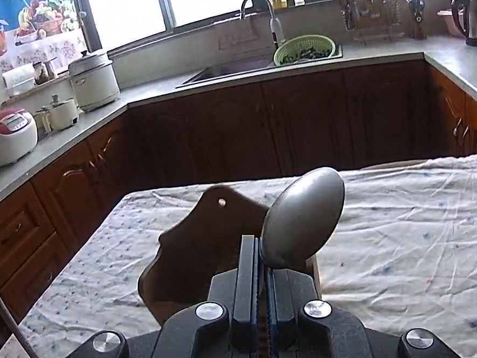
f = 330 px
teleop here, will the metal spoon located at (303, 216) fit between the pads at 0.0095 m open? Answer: no
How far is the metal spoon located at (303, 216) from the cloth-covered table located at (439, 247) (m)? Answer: approximately 0.374 m
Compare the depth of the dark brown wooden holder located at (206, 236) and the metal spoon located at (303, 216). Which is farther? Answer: the dark brown wooden holder
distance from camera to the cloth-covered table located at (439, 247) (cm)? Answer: approximately 38.1 cm
